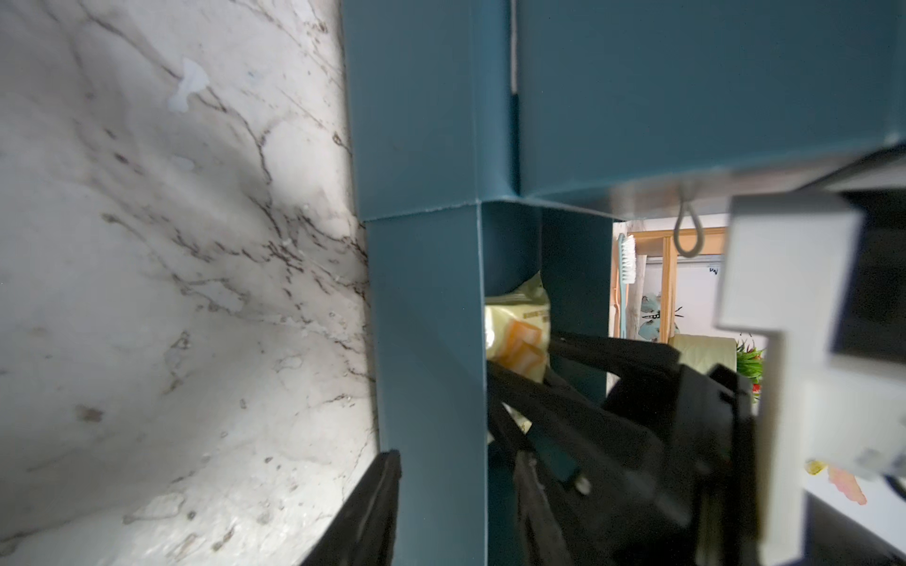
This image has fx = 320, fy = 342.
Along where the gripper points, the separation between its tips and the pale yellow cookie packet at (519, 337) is 0.067 metres.
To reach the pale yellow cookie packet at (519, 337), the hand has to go right.
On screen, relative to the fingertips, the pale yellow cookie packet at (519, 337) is higher.
